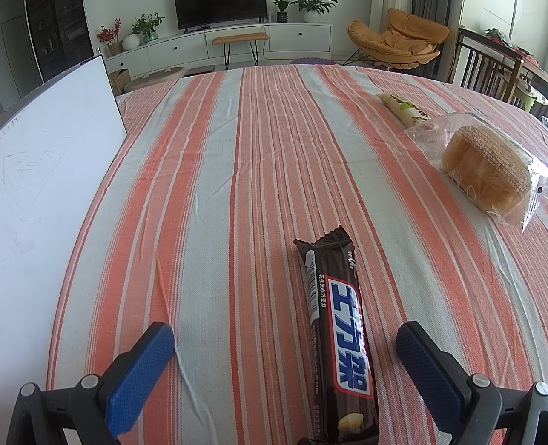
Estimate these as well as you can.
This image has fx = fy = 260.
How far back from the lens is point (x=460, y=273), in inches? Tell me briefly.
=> Measured from the camera, point (x=460, y=273) is 4.8 inches away.
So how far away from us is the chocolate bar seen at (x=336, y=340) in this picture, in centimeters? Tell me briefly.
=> The estimated depth of the chocolate bar seen at (x=336, y=340) from the camera is 8.7 centimeters.
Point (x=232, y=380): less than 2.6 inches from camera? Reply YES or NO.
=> NO
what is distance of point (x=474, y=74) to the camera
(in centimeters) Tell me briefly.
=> Looking through the camera, point (x=474, y=74) is about 140.0 centimeters away.
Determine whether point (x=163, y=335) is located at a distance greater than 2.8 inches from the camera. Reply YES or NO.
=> YES
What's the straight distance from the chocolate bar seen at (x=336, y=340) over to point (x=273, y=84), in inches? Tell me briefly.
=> Measured in 3D, the distance from the chocolate bar seen at (x=336, y=340) to point (x=273, y=84) is 12.5 inches.
